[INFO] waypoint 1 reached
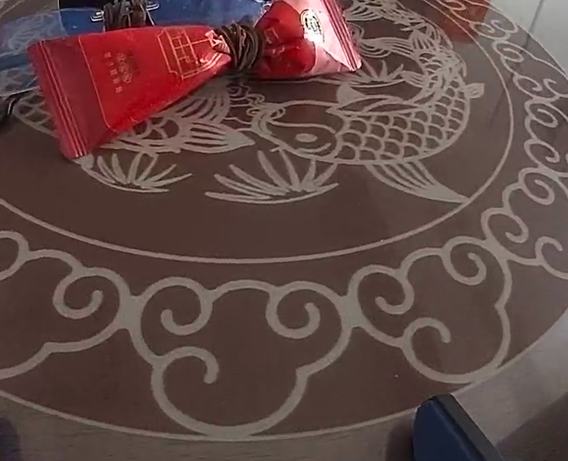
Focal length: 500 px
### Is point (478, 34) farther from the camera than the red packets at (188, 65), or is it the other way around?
point (478, 34)

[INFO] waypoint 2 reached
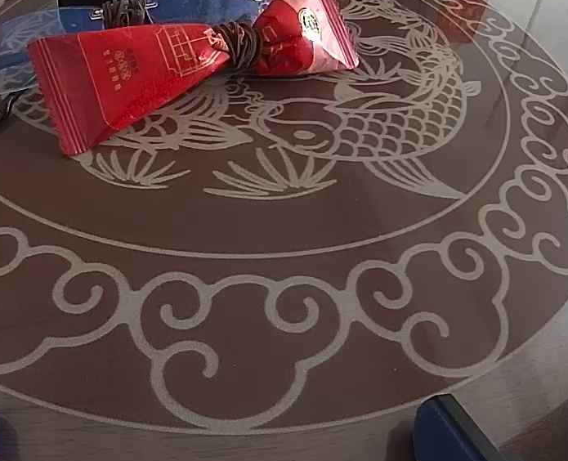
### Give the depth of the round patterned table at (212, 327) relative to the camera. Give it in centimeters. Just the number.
12.8

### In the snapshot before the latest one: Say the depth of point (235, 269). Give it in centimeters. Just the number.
14.0

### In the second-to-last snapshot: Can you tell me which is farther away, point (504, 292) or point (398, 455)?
point (504, 292)

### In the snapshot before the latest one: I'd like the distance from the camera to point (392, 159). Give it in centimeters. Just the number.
17.8

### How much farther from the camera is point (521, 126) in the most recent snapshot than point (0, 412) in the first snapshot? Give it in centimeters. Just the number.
10.1

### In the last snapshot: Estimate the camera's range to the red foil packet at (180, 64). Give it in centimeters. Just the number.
16.3

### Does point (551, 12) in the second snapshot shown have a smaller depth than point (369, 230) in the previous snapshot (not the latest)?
no

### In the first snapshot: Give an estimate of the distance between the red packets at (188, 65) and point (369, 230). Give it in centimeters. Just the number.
8.0

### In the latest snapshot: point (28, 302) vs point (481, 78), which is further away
point (481, 78)

